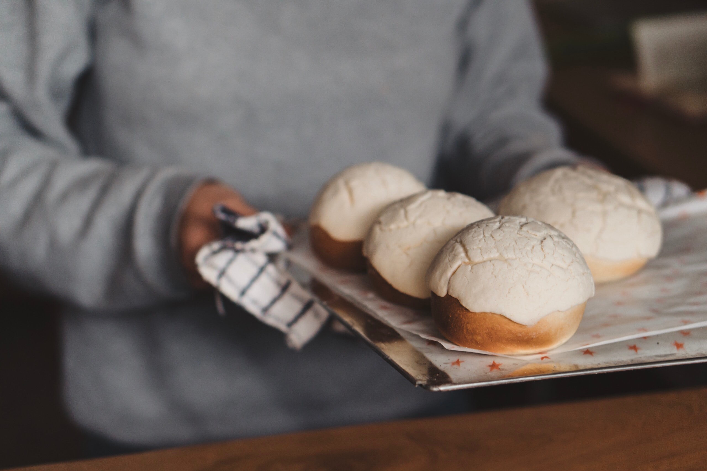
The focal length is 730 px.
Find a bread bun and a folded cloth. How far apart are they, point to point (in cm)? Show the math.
Bread bun: at (509, 287), depth ≈ 46.9 cm
Folded cloth: at (260, 275), depth ≈ 59.4 cm
Offset across the image ≈ 17.5 cm
Depth offset = 59.4 - 46.9 = 12.5 cm
Total distance = √(offset across the image² + depth offset²) = √(17.5² + 12.5²) = 21.5 cm
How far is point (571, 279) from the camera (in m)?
0.478
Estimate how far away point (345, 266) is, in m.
0.608
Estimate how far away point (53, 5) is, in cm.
67.0
